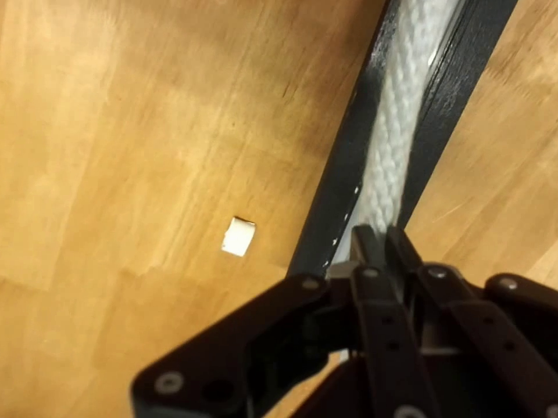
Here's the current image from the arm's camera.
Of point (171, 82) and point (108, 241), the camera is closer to point (171, 82).
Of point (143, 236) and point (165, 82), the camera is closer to point (165, 82).
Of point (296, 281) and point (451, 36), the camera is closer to point (296, 281).
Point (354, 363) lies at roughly 3.6 inches from the camera.
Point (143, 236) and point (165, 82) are 5.5 inches apart.
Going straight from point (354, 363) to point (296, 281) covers 1.3 inches.
